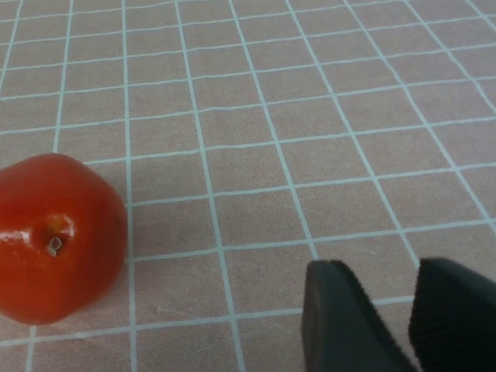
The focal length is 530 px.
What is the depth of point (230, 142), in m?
0.34
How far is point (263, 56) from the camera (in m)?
0.40
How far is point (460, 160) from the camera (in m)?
0.31
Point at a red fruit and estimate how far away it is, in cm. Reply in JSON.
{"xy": [39, 238], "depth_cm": 20.9}
